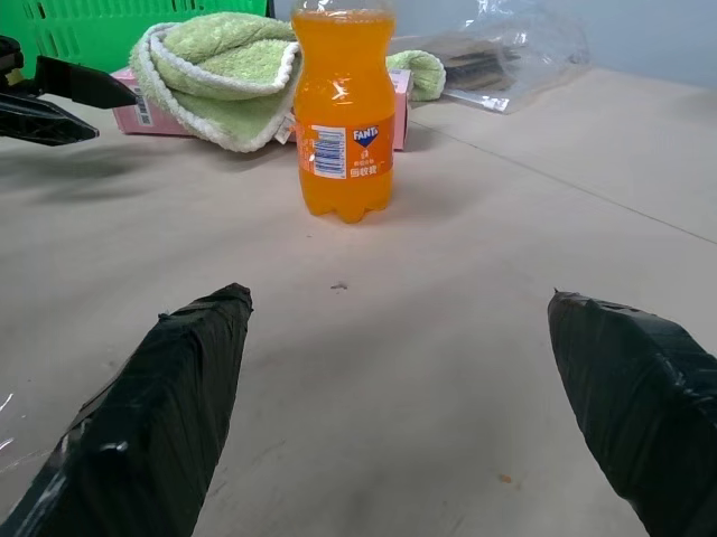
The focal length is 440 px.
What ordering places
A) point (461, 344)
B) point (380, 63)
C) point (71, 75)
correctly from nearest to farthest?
point (461, 344) → point (380, 63) → point (71, 75)

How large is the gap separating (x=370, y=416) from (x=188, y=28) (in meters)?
0.359

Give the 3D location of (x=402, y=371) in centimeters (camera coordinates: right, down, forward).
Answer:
(2.0, 4.1, 17.7)

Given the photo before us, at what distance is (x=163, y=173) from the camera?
0.327m

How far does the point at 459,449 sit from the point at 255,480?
6.9cm

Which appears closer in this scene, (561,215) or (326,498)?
(326,498)

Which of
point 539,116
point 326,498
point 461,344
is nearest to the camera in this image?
point 326,498

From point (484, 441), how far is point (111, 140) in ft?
1.277

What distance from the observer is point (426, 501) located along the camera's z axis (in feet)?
0.451

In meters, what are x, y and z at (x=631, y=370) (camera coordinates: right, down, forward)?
(0.044, 0.016, 0.070)

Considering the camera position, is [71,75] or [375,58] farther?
[71,75]

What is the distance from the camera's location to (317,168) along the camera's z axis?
0.260m

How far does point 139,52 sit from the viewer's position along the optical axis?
1.132ft

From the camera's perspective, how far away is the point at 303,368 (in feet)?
0.593

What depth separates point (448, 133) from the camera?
402 millimetres

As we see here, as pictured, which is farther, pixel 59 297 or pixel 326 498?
pixel 59 297

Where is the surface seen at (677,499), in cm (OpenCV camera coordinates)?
(4.5, 3.2, 6.0)

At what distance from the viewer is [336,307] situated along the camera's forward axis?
21.0cm

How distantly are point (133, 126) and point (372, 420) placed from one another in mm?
361

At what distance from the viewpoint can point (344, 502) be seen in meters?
0.139

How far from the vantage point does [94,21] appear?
58.3 centimetres

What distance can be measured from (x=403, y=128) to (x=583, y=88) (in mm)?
309

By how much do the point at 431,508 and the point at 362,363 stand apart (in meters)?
0.062
